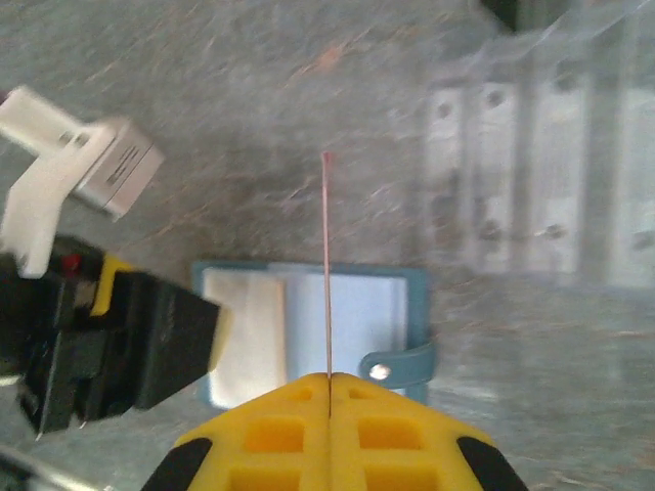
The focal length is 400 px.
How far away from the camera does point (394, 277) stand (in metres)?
0.239

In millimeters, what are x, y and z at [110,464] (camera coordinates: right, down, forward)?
(-187, 188, 333)

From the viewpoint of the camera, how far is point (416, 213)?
233 millimetres

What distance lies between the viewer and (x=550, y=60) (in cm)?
20.3

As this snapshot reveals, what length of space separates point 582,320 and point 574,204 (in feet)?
0.208

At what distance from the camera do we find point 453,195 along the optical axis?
0.225m

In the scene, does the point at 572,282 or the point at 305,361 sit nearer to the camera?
the point at 572,282

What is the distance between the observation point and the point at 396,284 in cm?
23.7

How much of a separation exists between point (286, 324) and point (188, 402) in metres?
0.113

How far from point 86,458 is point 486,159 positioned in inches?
15.56

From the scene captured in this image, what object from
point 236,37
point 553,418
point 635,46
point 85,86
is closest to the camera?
point 635,46

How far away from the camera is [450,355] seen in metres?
0.237

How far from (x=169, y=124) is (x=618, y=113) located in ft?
0.873

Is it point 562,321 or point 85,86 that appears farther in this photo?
point 85,86

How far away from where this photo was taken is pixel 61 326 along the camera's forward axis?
15.3 centimetres

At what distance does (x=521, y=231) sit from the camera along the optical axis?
0.713ft

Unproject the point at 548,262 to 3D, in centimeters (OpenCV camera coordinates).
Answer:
(11.7, 1.1, 21.5)

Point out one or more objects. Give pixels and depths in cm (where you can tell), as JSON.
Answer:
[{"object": "clear slotted stand", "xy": [532, 195]}, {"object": "red credit card", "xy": [325, 257]}, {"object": "open card holder", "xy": [358, 308], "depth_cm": 24.1}]
